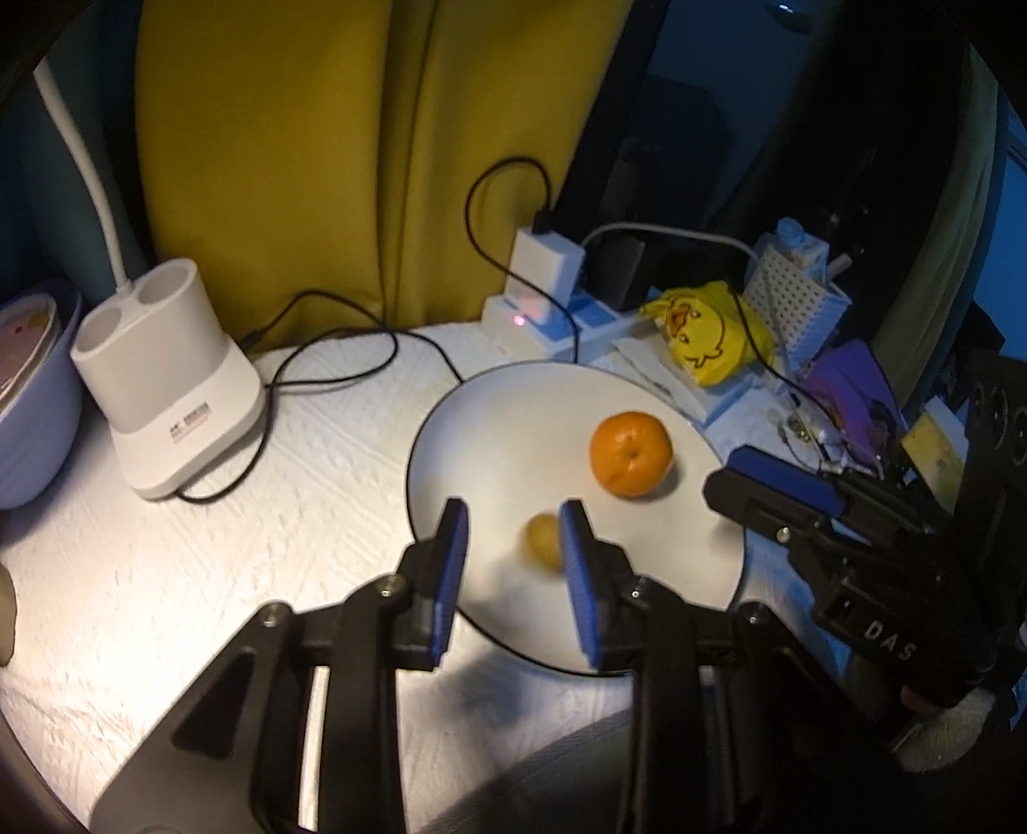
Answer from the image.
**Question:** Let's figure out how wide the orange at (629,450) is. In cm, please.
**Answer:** 4.1 cm.

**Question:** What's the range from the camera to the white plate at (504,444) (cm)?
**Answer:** 21.2 cm.

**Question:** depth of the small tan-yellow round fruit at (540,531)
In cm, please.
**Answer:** 16.5 cm.

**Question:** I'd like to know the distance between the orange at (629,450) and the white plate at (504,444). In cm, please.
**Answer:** 6.7 cm.

